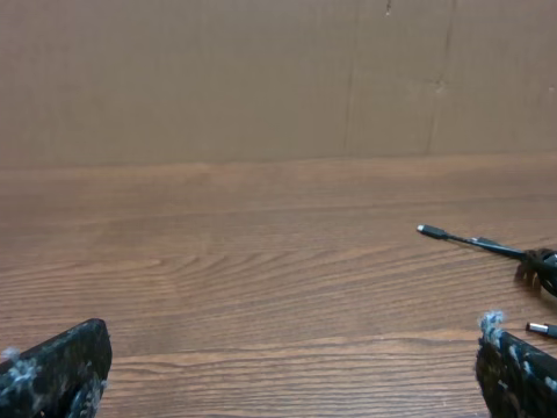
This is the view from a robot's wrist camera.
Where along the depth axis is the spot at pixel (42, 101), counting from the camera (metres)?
0.550 m
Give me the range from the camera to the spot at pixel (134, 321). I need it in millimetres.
325 mm
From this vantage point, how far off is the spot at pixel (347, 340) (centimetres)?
29.9 cm
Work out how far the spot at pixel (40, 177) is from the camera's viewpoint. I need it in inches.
22.7 in
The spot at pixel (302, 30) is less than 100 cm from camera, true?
yes
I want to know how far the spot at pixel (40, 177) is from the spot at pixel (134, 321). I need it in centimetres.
37.1 cm
